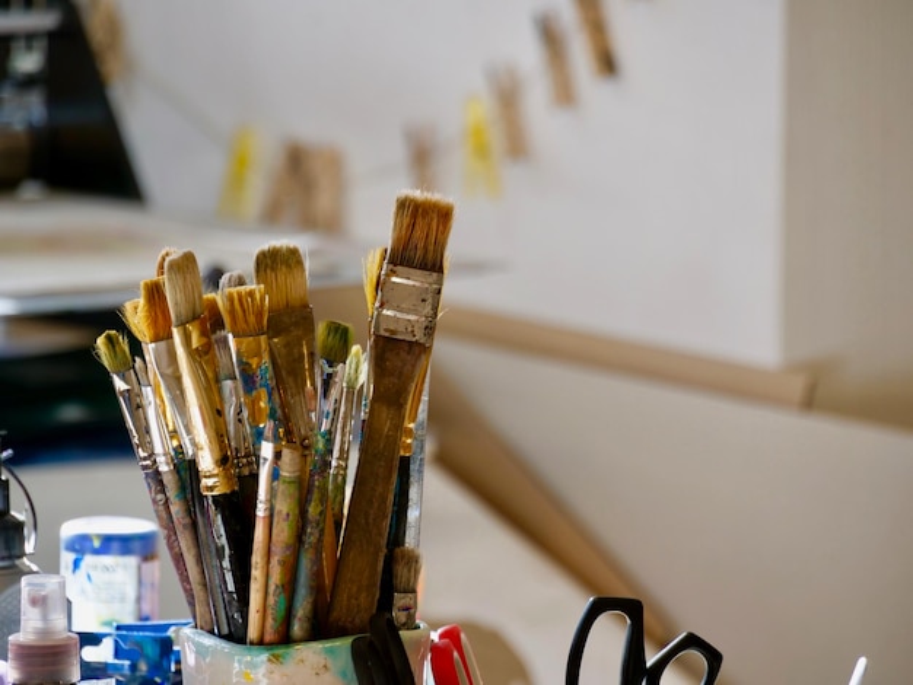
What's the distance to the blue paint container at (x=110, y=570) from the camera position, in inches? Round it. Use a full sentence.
Measured from the camera, the blue paint container at (x=110, y=570) is 52 inches away.

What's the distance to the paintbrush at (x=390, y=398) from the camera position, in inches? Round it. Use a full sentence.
Measured from the camera, the paintbrush at (x=390, y=398) is 42 inches away.

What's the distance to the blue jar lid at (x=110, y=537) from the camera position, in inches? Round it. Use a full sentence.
Measured from the camera, the blue jar lid at (x=110, y=537) is 52 inches away.

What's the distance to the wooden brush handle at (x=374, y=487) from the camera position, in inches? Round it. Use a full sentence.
Measured from the camera, the wooden brush handle at (x=374, y=487) is 42 inches away.

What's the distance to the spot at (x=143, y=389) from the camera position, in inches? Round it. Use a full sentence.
Measured from the camera, the spot at (x=143, y=389) is 44 inches away.

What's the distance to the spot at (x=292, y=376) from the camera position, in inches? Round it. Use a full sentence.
Measured from the camera, the spot at (x=292, y=376) is 43 inches away.

